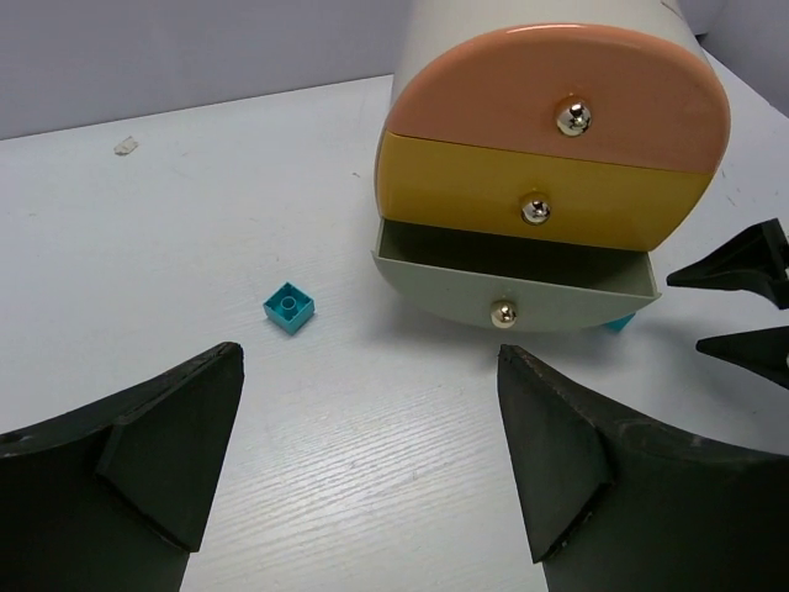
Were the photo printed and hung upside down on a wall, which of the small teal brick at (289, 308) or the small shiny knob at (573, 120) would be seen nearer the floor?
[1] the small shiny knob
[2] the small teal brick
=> [1]
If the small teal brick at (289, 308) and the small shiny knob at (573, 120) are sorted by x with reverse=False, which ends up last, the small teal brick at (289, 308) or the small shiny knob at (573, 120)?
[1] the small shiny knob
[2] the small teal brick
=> [1]
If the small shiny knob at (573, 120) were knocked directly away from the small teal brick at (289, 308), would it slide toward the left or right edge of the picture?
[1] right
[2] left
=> [1]
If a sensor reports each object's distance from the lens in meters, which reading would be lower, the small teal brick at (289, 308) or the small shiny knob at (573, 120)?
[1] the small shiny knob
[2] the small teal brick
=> [1]
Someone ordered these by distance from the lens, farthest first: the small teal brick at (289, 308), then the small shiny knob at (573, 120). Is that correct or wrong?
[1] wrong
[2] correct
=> [2]
